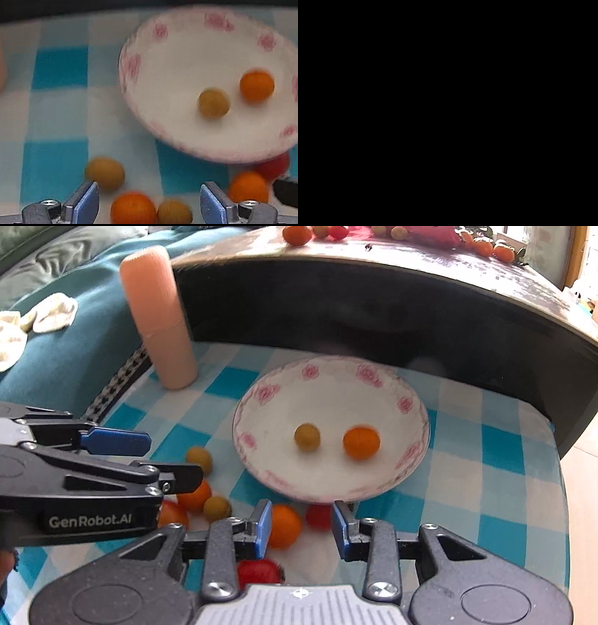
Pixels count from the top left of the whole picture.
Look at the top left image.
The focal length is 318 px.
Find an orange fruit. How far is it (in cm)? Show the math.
Location: (133, 211)
Endpoints: (110, 210), (156, 213)
Span in pixels = sqrt((156 - 110)**2 + (213 - 210)**2) = 46 px
Actual span ~ 3.2 cm
Depth = focal length * actual span / span in pixels = 318 * 3.2 / 46 = 22.1 cm
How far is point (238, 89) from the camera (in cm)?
29.7
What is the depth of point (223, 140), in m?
0.263
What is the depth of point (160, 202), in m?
0.237
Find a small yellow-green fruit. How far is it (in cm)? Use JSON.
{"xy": [174, 215], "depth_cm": 21.1}
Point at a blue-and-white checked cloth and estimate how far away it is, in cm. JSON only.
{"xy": [51, 134], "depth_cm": 26.4}
